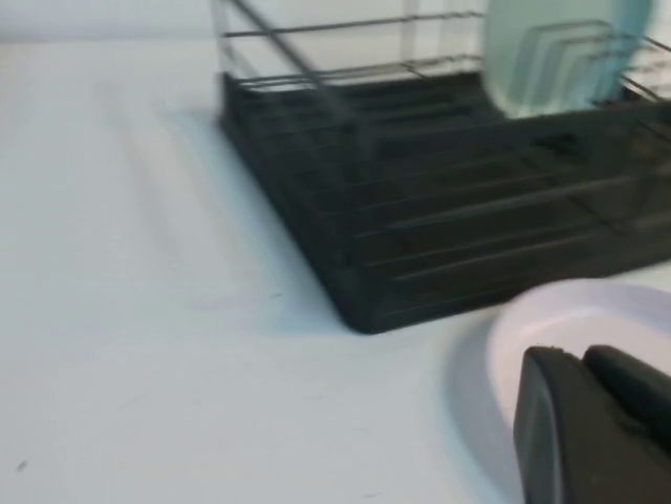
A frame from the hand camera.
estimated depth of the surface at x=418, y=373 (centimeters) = 35.6
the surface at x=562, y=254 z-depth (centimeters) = 40.6
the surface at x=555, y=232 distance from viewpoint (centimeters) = 43.2
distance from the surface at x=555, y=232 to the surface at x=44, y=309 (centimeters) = 33.2
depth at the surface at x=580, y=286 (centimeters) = 39.1
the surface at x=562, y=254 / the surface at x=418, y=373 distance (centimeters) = 12.8
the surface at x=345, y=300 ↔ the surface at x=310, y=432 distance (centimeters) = 8.7
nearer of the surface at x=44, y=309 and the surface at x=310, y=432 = surface at x=310, y=432
